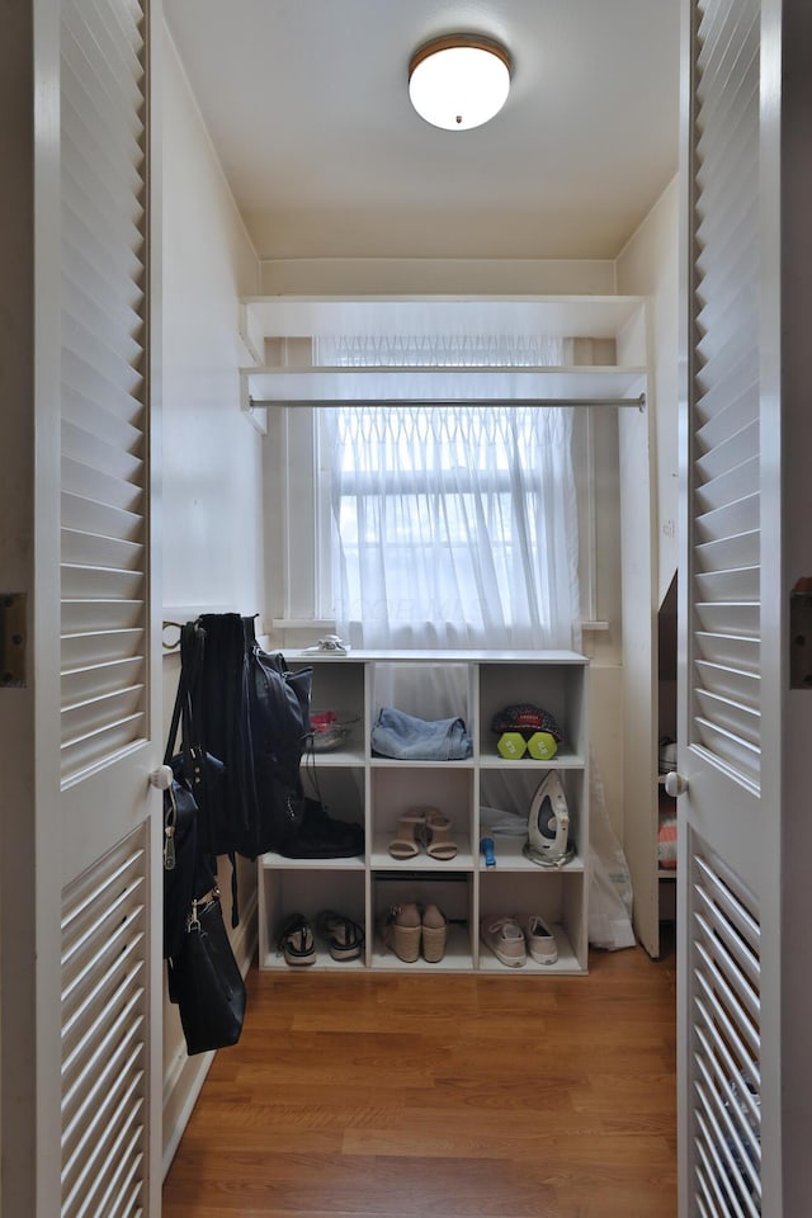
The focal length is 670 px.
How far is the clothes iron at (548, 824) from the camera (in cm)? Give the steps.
Edge pixels: (550, 771), (550, 867)
Real size across the line of sight ≈ 33.3 cm
Apparent size = 867 - 771 = 96 px
Depth = focal length * real size / apparent size = 670 * 33.3 / 96 = 232.4 cm
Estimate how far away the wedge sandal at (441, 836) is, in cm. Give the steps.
Edge pixels: (439, 812), (439, 861)
Real size across the line of sight ≈ 17.6 cm
Apparent size = 861 - 812 = 49 px
Depth = focal length * real size / apparent size = 670 * 17.6 / 49 = 240.7 cm
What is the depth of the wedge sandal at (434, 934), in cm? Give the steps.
Edge pixels: (433, 904), (433, 964)
Real size across the line of sight ≈ 20.5 cm
Apparent size = 964 - 904 = 60 px
Depth = focal length * real size / apparent size = 670 * 20.5 / 60 = 228.9 cm
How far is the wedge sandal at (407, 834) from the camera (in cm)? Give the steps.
Edge pixels: (413, 809), (402, 860)
Real size across the line of sight ≈ 18.7 cm
Apparent size = sqrt((413 - 402)^2 + (860 - 809)^2) = 52 px
Depth = focal length * real size / apparent size = 670 * 18.7 / 52 = 240.9 cm
